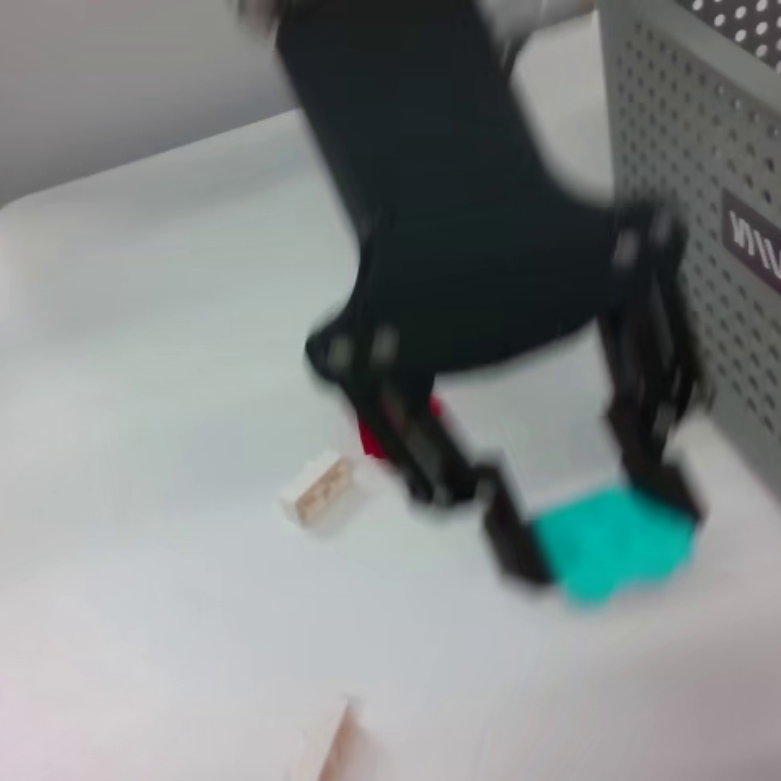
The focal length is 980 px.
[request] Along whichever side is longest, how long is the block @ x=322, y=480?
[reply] 1.3 inches
